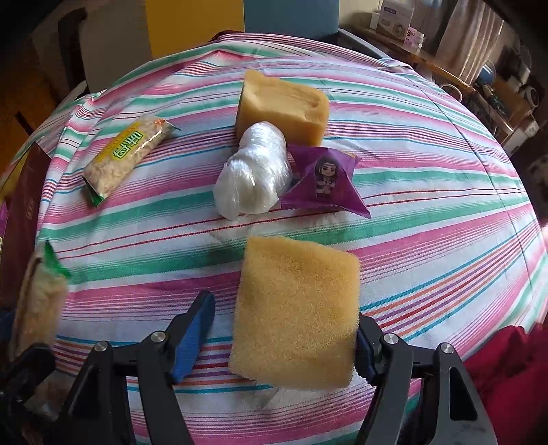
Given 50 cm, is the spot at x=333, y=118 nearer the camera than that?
yes
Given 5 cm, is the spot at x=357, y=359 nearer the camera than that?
no
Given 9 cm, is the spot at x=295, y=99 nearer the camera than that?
no
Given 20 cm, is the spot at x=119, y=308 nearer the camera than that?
yes
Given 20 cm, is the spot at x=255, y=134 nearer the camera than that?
yes
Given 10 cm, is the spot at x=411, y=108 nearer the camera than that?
no
